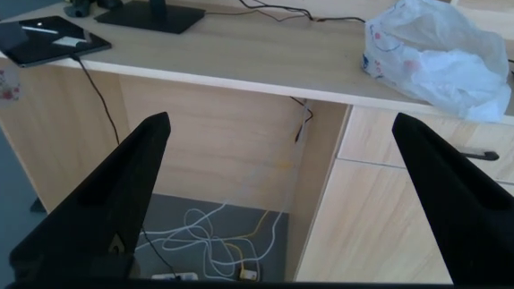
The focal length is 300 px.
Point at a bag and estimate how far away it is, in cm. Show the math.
Position in the image: (437, 52)
Opposite edges: (365, 23), (507, 83)
Apparent span = √((507 - 365)² + (83 - 23)²) = 154 px
True span ≈ 24.1 cm
Depth = focal length · true span / apparent span = 300 · 24.1 / 154 = 46.9 cm
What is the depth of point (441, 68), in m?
0.45
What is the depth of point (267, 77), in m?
0.53
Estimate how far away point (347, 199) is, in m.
0.66
